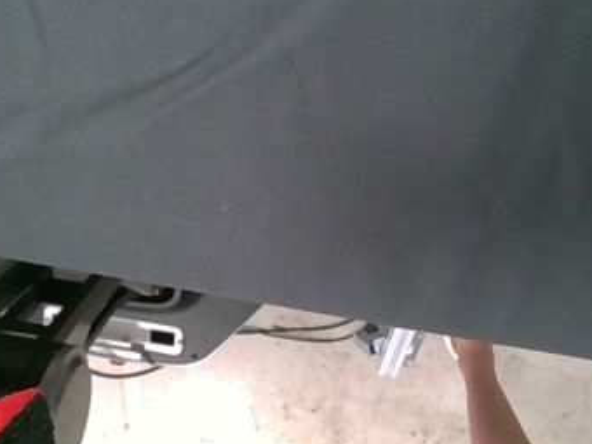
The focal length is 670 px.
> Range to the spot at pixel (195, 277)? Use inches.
~9.8 inches.
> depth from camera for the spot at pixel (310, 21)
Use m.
~0.193 meters.
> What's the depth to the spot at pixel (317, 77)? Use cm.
~20.2 centimeters.
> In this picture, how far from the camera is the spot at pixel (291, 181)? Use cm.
~22.3 centimeters.
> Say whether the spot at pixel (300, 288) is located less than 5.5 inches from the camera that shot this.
No.
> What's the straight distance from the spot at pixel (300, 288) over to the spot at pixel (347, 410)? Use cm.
~123.4 centimeters.
